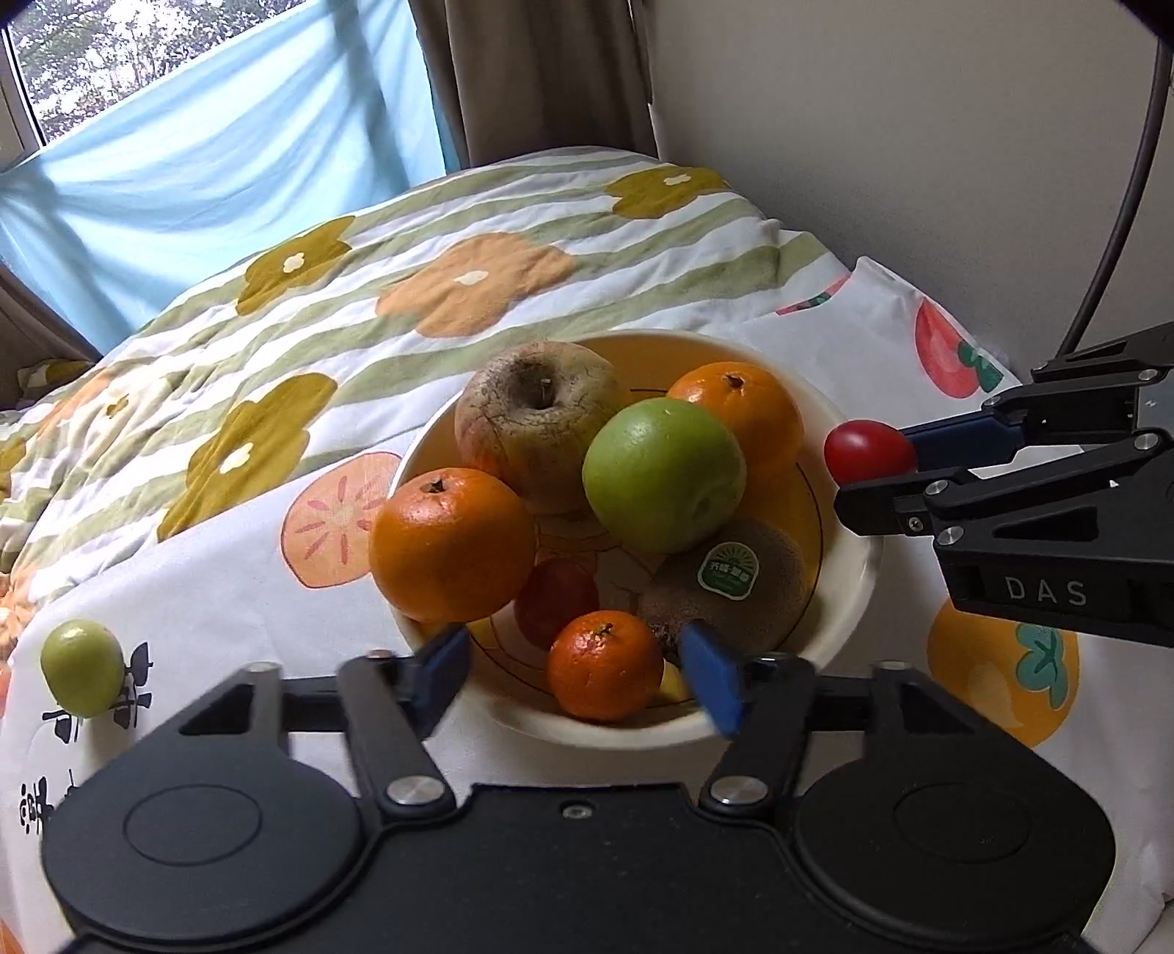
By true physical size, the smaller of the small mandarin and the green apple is the small mandarin.
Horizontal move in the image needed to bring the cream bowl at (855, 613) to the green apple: left.
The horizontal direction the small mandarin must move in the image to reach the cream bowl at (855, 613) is right.
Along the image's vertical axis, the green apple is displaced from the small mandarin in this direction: up.
